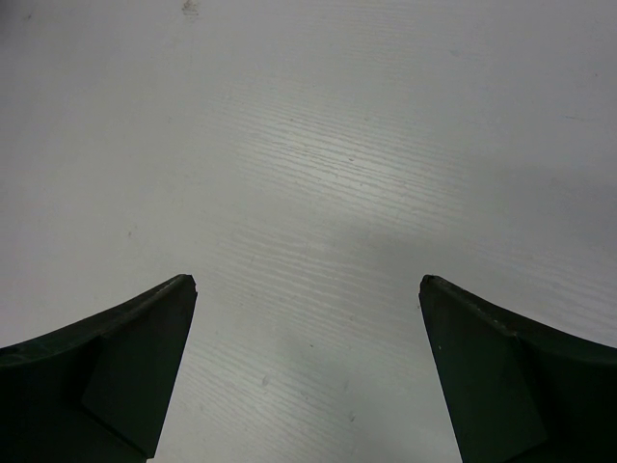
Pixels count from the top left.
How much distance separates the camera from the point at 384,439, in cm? 19 cm
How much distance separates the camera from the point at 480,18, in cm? 21 cm
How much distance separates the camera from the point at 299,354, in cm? 21 cm
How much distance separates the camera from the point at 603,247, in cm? 17 cm
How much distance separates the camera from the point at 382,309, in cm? 20 cm
